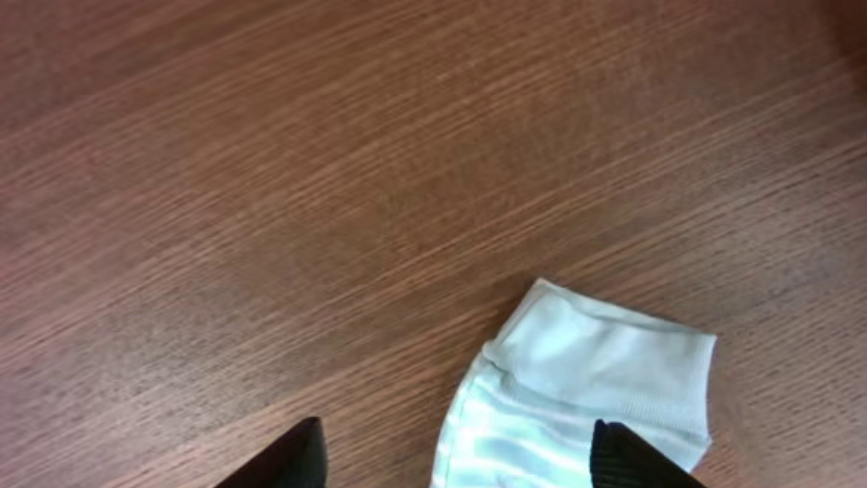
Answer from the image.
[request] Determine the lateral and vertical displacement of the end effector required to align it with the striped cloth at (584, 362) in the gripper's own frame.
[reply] right by 4.0 cm and down by 3.1 cm
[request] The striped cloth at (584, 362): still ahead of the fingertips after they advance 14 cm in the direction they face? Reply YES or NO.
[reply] NO
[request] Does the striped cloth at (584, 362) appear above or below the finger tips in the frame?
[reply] above
